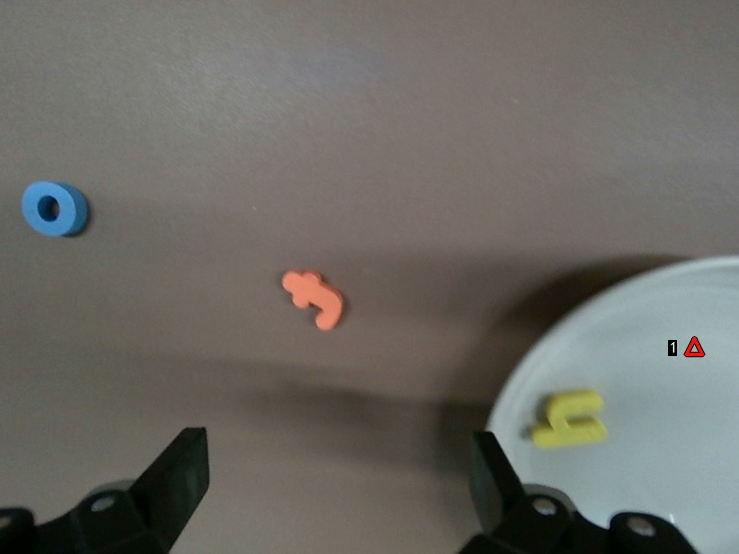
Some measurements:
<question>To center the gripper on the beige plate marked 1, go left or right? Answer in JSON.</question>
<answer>{"answer": "right"}</answer>
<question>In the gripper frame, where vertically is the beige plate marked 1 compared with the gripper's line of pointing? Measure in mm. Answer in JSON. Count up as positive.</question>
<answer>{"up_mm": 24}</answer>
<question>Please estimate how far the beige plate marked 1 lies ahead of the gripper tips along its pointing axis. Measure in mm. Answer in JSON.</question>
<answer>{"answer_mm": 41}</answer>
